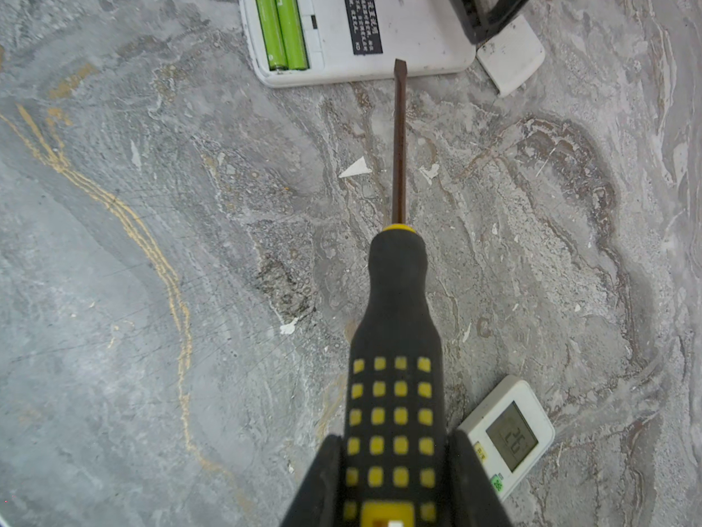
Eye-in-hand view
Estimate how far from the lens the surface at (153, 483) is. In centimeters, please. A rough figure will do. Around 21 centimeters.
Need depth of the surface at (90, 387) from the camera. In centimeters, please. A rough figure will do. 20 centimeters, roughly.
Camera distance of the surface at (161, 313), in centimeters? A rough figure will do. Approximately 20 centimeters.
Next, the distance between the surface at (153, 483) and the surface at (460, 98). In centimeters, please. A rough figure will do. Around 27 centimeters, point to point.
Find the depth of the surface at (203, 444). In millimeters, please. Somewhere near 212 millimeters.
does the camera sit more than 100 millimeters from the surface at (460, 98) Yep
